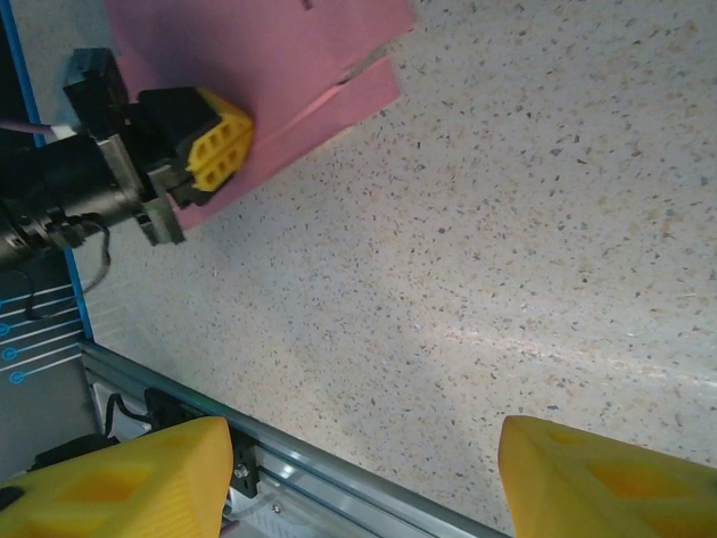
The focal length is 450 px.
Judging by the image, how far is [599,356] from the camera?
212 mm

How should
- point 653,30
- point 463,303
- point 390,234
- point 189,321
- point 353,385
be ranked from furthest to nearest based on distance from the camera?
point 189,321
point 353,385
point 390,234
point 463,303
point 653,30

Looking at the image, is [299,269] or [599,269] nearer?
[599,269]

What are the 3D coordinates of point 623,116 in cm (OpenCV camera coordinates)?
(10.9, -6.3, 18.3)

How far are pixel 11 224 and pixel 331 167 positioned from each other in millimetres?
179

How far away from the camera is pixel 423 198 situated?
0.821 feet

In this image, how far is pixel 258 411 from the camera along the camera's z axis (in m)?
0.409

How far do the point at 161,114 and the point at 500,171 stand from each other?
202mm

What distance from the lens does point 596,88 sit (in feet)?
0.612

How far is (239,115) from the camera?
0.966 feet

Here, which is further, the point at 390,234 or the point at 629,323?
the point at 390,234

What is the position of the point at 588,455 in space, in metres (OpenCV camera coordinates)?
(0.037, 0.030, 0.071)

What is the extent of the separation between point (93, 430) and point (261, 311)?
0.536m

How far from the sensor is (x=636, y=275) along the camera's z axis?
194 mm

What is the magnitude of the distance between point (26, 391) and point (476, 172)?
0.709m

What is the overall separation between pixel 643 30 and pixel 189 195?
9.98 inches

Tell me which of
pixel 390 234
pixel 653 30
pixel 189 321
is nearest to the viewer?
pixel 653 30

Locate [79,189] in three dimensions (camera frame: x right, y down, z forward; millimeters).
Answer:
(-157, -45, 248)

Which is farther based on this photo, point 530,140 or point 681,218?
point 530,140

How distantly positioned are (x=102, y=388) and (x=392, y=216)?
600 mm

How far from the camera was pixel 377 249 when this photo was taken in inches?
10.99

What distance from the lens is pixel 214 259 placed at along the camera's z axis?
393 millimetres

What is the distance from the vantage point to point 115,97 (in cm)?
27.0
